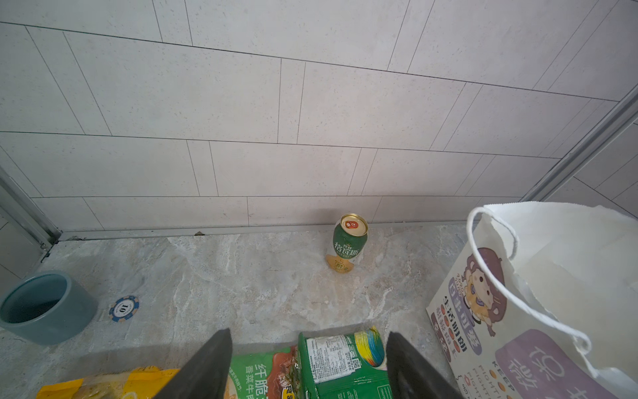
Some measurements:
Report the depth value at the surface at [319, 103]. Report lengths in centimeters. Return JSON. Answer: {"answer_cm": 39.1}
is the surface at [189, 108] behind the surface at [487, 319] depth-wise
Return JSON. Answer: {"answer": true}
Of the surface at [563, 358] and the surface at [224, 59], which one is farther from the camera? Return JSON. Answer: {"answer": "surface at [224, 59]"}
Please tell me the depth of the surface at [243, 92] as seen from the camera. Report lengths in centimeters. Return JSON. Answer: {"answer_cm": 35.9}
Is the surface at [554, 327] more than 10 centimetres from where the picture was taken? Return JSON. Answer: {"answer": true}
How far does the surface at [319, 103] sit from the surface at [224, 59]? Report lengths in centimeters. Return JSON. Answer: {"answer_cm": 16.0}
